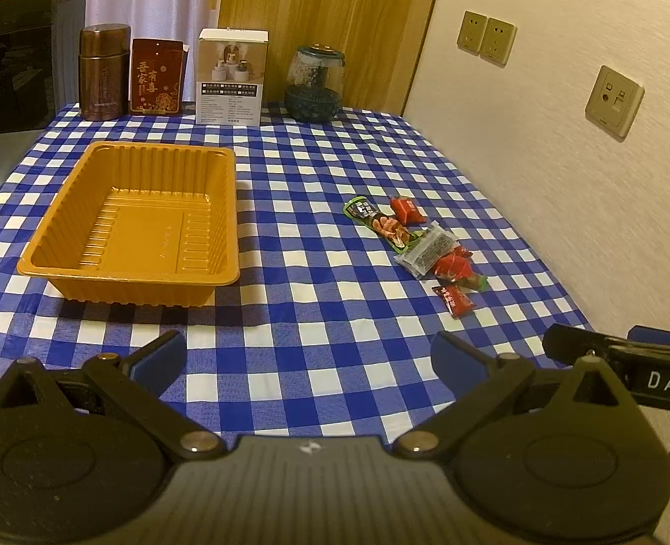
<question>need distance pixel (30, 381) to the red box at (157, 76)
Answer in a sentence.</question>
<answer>They're about 29.3 inches apart.</answer>
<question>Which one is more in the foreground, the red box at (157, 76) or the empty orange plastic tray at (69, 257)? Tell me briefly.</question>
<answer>Going with the empty orange plastic tray.</answer>
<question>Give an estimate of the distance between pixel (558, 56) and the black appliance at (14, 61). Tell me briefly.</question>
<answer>Just about 47.3 inches.</answer>
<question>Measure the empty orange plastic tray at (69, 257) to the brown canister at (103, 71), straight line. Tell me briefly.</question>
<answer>Just about 18.3 inches.</answer>
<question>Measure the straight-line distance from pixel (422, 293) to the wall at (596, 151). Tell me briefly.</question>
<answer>14.1 inches</answer>
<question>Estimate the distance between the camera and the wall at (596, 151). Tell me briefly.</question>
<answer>Depth: 17.6 inches.</answer>
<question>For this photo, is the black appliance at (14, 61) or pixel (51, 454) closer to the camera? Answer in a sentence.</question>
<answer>Pixel (51, 454) is closest.</answer>
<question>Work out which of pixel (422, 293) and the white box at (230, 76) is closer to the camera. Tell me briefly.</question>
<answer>Pixel (422, 293), I think.</answer>
